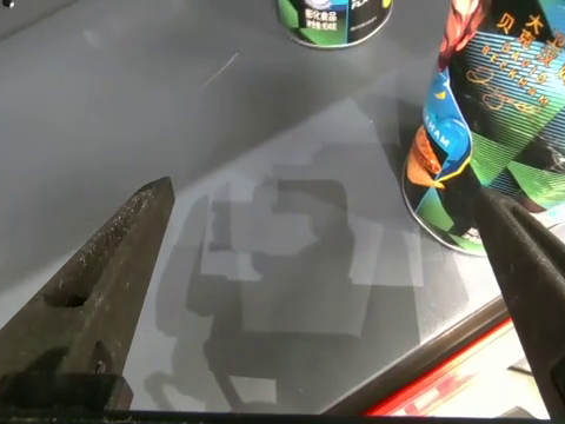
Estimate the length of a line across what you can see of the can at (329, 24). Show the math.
Physical size ≈ 5.9 cm
Opposite edges: (283, 24), (384, 24)
Size in pixels = 384 - 283 = 101 px
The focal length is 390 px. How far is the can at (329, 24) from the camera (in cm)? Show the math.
Distance = focal length · physical size / size in pixels = 390 · 5.9 / 101 = 22.8 cm
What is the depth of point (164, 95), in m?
0.222
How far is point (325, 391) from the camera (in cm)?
16.1
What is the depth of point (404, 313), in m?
0.168
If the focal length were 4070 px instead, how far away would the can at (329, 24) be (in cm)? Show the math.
Distance = focal length · physical size / size in pixels = 4070 · 5.9 / 101 = 237.8 cm
